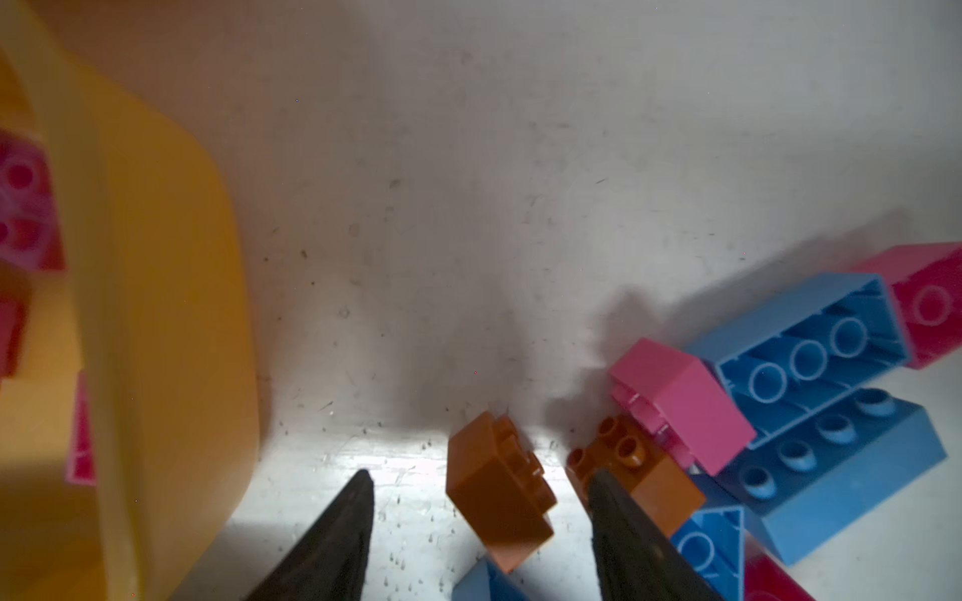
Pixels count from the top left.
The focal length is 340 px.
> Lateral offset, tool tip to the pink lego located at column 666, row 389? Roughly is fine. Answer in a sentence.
The lateral offset of the pink lego located at column 666, row 389 from the gripper fingertips is 2 in to the right.
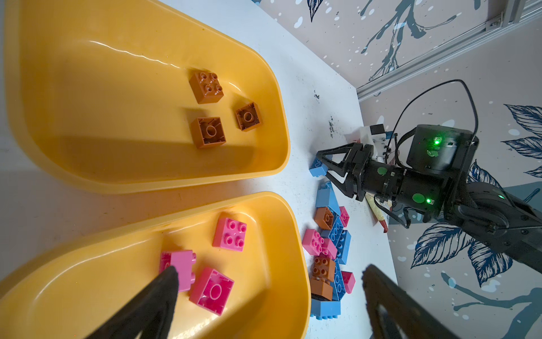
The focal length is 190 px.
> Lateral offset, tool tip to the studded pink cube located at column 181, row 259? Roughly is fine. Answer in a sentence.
The lateral offset of the studded pink cube located at column 181, row 259 from the gripper fingertips is 3 in to the left.
